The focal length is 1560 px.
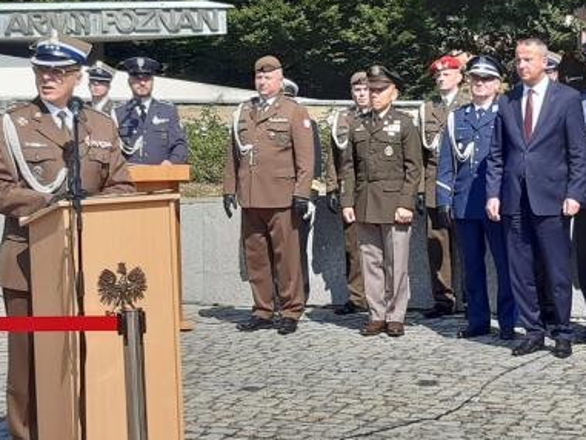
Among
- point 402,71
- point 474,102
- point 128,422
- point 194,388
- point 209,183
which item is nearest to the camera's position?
point 128,422

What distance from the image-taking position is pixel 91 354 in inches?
250

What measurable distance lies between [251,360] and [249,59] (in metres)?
34.7

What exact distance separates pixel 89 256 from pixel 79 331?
0.31 metres

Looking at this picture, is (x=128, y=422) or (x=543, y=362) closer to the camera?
(x=128, y=422)

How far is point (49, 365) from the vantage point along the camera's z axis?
6.59m

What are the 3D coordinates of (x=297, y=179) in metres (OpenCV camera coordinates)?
(0.03, -0.29, 11.14)

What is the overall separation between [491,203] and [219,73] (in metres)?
35.0

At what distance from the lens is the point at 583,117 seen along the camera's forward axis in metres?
9.91

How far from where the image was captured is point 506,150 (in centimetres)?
1009

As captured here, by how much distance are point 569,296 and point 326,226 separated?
2850mm

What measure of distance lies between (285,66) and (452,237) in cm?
3257

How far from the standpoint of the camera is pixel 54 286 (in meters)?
6.49

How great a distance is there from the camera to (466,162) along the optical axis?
1057 cm

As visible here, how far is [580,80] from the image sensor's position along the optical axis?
22.8 meters

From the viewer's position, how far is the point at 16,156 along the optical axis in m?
6.95

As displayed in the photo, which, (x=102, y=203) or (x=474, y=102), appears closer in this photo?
(x=102, y=203)

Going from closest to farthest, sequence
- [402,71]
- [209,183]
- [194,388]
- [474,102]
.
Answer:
[194,388] → [474,102] → [209,183] → [402,71]

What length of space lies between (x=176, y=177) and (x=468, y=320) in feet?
7.31

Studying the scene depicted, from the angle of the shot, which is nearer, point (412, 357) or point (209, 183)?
point (412, 357)

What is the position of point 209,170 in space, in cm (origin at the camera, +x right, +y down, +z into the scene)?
(-99, -60, 1862)

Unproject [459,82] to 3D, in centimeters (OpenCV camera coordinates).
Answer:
(124, -102, 1152)

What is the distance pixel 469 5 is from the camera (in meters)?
37.7
